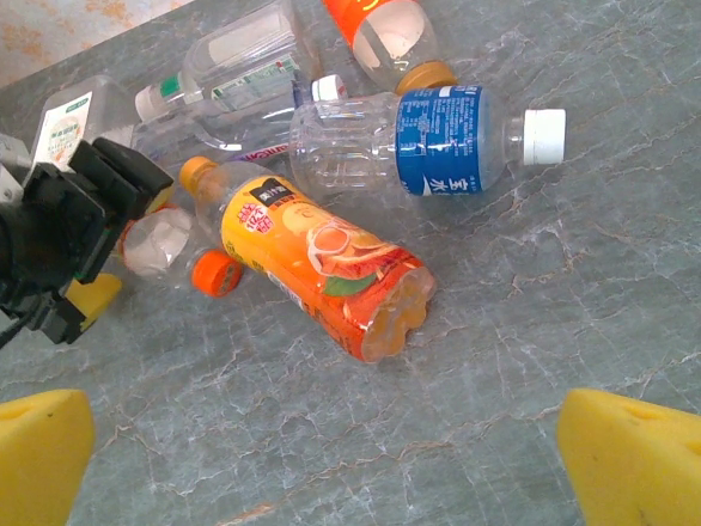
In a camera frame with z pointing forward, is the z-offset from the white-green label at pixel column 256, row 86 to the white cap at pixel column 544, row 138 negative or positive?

Negative

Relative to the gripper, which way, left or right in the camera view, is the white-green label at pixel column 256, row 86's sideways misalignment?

Left

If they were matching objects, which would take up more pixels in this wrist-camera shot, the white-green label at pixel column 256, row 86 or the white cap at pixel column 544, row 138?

The white cap

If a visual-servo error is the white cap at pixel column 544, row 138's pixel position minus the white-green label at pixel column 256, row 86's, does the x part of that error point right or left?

Right

